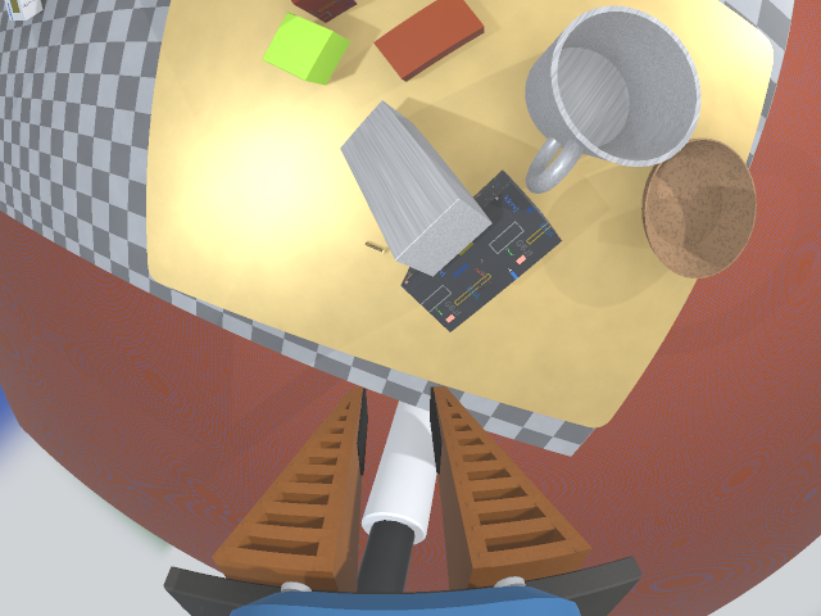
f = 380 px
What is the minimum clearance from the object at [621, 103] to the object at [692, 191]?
0.022m
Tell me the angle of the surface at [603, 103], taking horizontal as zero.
0°
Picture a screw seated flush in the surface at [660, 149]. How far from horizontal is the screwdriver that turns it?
1°
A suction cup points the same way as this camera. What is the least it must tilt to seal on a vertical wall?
62°
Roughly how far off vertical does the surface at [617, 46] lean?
0°
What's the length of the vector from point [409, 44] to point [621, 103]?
0.154m
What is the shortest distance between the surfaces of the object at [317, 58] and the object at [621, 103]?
0.130m
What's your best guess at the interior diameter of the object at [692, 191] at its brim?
0.101m
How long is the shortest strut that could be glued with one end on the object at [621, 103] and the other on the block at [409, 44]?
0.041m
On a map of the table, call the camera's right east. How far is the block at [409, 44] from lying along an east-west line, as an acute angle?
34°
